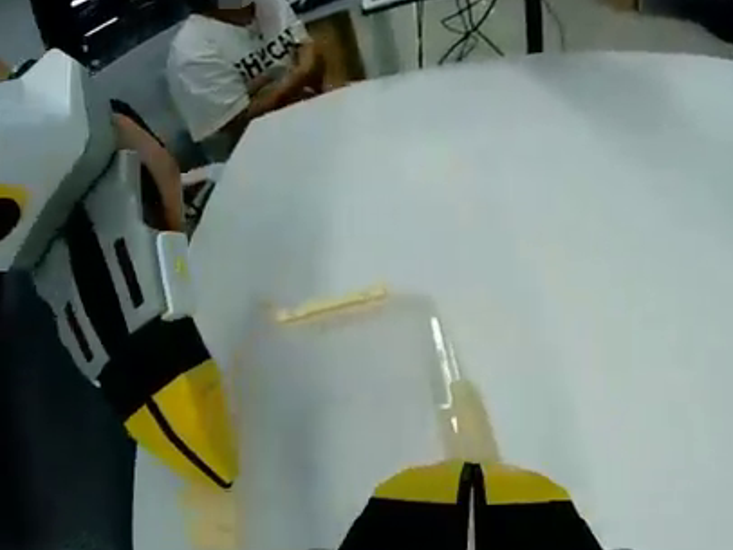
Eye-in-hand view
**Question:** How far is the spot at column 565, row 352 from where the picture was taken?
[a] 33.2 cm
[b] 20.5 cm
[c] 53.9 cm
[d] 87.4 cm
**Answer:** b

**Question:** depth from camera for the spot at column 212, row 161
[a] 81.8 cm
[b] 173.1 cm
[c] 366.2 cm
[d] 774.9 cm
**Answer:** a

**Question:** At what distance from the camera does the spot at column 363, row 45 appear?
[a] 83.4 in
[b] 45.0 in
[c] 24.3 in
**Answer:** a

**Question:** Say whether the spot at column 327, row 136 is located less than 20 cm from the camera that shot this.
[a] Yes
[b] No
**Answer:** b

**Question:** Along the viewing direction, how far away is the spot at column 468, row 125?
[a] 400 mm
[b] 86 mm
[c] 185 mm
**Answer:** a

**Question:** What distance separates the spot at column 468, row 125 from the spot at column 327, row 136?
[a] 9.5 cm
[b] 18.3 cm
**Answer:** b

